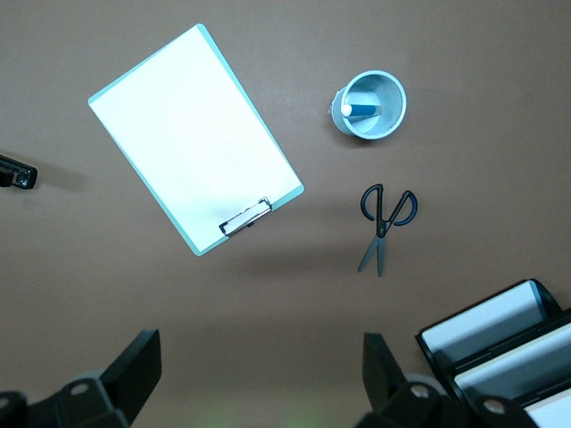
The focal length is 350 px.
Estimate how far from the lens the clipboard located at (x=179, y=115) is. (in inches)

Approx. 21.8 inches.

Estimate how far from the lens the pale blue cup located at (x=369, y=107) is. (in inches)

Approx. 19.9 inches.

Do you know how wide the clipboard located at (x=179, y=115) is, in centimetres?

Approx. 22.0 centimetres.

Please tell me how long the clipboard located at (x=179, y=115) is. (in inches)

Approx. 12.2 inches.

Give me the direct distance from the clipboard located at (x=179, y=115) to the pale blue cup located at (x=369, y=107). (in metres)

Approx. 0.298 metres.

